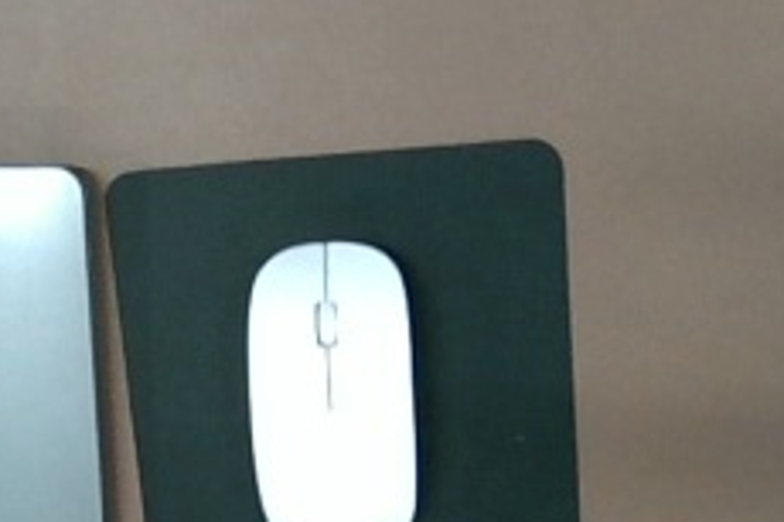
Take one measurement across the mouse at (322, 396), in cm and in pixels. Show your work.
Physical size ≈ 5.8 cm
Opposite edges: (249, 399), (409, 393)
Size in the image = √((409 − 249)² + (399 − 393)²) = 160 px
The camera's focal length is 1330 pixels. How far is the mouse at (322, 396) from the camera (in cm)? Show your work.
Distance from the camera = focal length × physical size / size in the image = 1330 × 5.8 / 160 = 48.2 cm
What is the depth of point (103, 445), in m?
0.497
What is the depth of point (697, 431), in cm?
47.7
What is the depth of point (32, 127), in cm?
47.3
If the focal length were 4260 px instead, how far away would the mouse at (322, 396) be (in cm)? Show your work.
Distance from the camera = focal length × physical size / size in the image = 4260 × 5.8 / 160 = 154.4 cm
